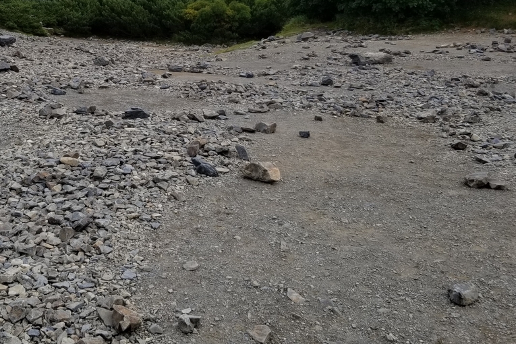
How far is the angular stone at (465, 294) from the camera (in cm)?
319.4
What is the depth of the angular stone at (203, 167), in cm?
630.0
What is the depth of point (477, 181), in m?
5.835
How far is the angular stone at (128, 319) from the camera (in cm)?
310.0
